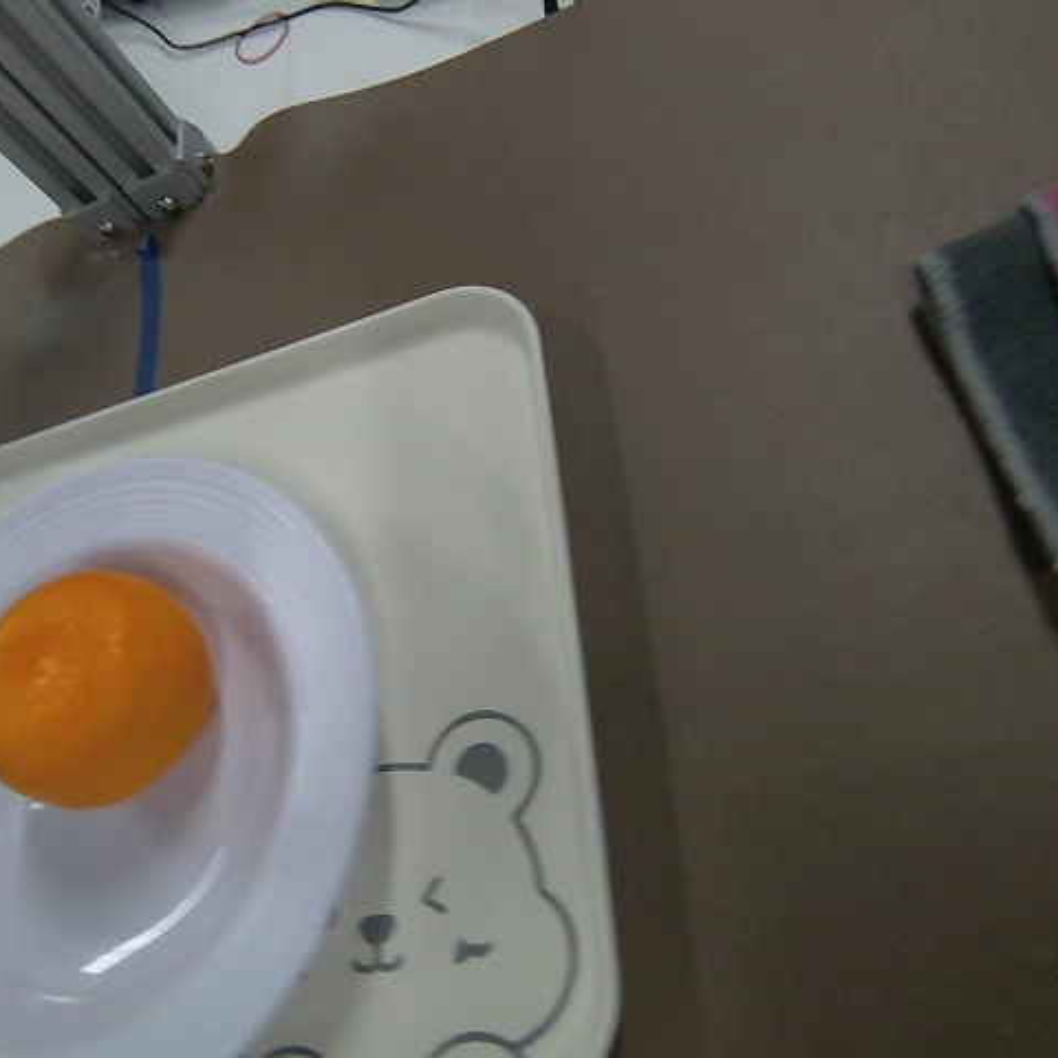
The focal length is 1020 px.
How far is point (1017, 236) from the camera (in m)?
0.279
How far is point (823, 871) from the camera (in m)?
0.256
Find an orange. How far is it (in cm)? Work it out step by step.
Location: (89, 693)
Endpoints: (7, 610), (166, 768)
Span in the image = sqrt((166 - 7)^2 + (768 - 610)^2) = 224 px
Actual span: about 7.5 cm
Depth = focal length * actual span / span in the image = 1020 * 7.5 / 224 = 34.2 cm
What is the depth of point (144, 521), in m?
0.399
